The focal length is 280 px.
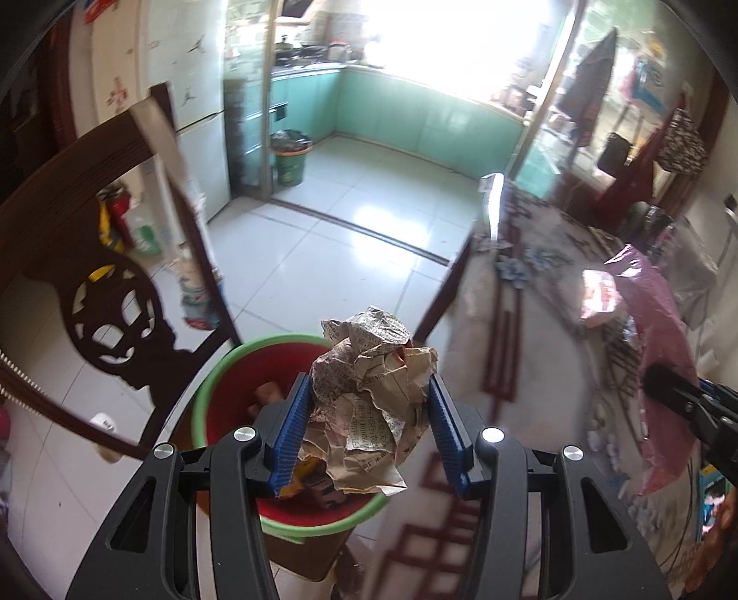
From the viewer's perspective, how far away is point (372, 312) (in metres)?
0.118

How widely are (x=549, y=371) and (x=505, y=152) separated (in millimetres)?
2456

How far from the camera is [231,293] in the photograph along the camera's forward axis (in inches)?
45.23

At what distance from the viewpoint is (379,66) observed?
6.225ft

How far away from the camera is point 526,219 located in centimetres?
50.0

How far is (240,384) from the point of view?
0.330 meters

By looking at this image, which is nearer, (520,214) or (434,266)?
(520,214)

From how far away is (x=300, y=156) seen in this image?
1.577m

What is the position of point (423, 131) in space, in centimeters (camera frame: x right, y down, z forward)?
(48.6, -161.0, 214.6)

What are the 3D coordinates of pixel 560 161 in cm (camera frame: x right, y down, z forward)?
(75.8, -59.3, 81.8)

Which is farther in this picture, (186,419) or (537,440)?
(186,419)

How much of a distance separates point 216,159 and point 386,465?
1.641 meters

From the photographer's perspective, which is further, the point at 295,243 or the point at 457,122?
the point at 457,122

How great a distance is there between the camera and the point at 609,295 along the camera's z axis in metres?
0.326

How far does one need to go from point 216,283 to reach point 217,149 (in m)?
1.212

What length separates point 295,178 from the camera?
66.69 inches

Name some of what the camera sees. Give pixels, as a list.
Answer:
- carved dark wooden chair [116,296]

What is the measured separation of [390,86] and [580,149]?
186.1 cm
